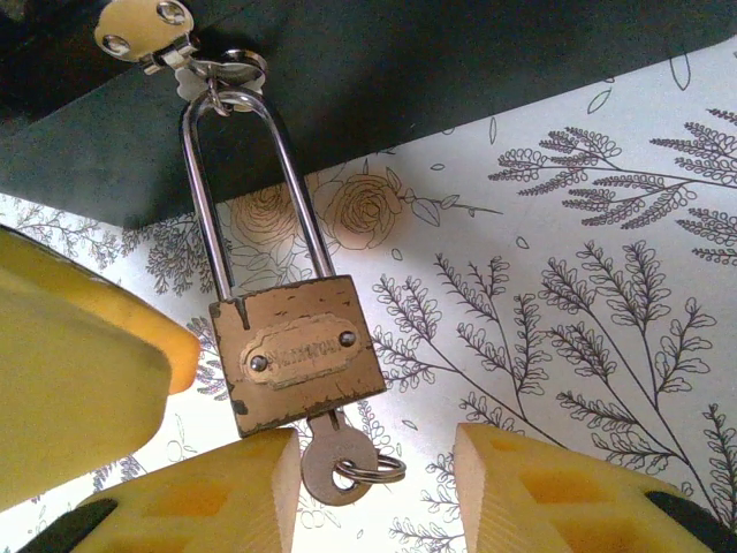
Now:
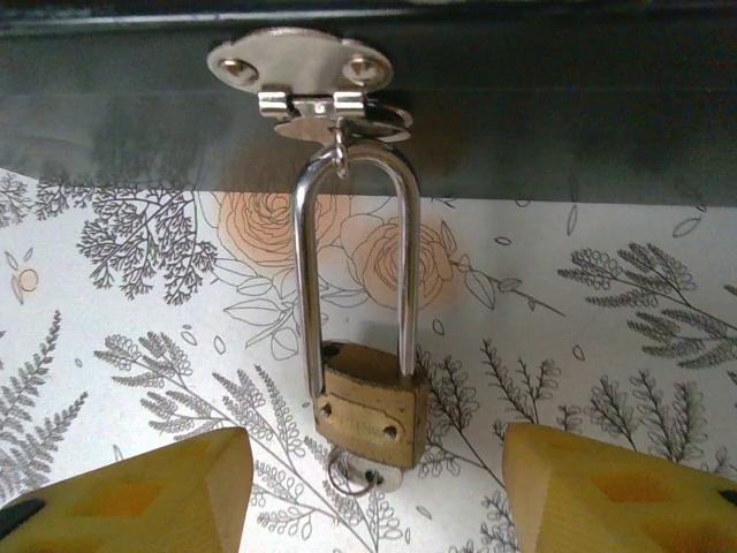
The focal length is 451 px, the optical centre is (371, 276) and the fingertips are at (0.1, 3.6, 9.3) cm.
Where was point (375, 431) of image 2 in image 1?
[332, 345]
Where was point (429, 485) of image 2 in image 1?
[410, 398]
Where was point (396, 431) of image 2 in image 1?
[352, 335]
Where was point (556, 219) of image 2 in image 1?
[479, 134]
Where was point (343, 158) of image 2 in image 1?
[216, 101]
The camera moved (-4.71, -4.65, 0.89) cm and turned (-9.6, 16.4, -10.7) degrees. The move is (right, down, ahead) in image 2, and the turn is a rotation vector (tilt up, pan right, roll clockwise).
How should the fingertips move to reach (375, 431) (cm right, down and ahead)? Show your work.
Match in image 1: (332, 345)
Lens distortion: small
Without the rotation = (332, 345) rotated by (9.6, -16.4, 10.7) degrees = (190, 249)
Disparity in x = 190 - 375 = -185 px
Pixels from centre = 190 - 371 = -181 px
Depth = (focal length · move right - pixels from centre · move ahead) / disparity = (451 · (-4.71) - (-181) · 0.89) / (-185) = (-2124.21 - (-161.09)) / (-185) = -1963.12 / (-185) = 10.6 cm
Right of the camera = (x - centre x) · depth / focal length = (375 - 371) · 10.6 / 451 = 0.1 cm
Down from the camera = (y - centre y) · depth / focal length = (431 - 276) · 10.6 / 451 = 3.6 cm
Offset = (right, down, depth) - fingertips = (0.1, 3.6, 10.6) - (0.1, 3.6, 9.3) = (0.0, 0.0, 1.3) cm
Would the fingertips close on that exact spot? maybe
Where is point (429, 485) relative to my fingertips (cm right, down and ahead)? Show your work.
Match in image 1: (410, 398)
Lens distortion: small
Without the rotation = (410, 398) rotated by (9.6, -16.4, 10.7) degrees = (264, 314)
Disparity in y = 314 - 485 = -171 px
Pixels from centre = 314 - 276 = 38 px
Depth = (focal length · move down - pixels from centre · move ahead) / disparity = (451 · (-4.65) - 38 · 0.89) / (-171) = (-2097.15 - 33.82) / (-171) = -2130.97 / (-171) = 12.5 cm
Right of the camera = (x - centre x) · depth / focal length = (429 - 371) · 12.5 / 451 = 1.6 cm
Down from the camera = (y - centre y) · depth / focal length = (485 - 276) · 12.5 / 451 = 5.8 cm
Offset = (right, down, depth) - fingertips = (1.6, 5.8, 12.5) - (0.1, 3.6, 9.3) = (1.5, 2.2, 3.2) cm
Would the fingertips close on that exact spot? no
